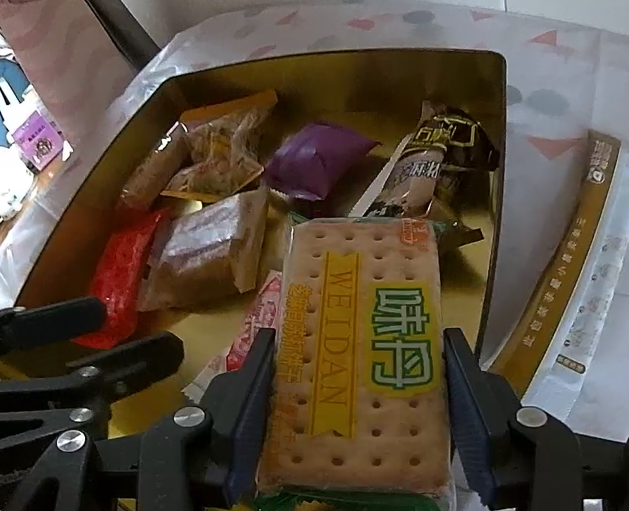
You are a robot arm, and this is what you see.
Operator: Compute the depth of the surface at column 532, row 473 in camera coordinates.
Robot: 0.059 meters
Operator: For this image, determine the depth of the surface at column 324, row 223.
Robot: 0.135 meters
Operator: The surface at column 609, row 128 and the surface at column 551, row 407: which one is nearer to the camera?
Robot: the surface at column 551, row 407
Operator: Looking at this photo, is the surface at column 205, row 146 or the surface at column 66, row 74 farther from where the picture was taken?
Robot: the surface at column 66, row 74
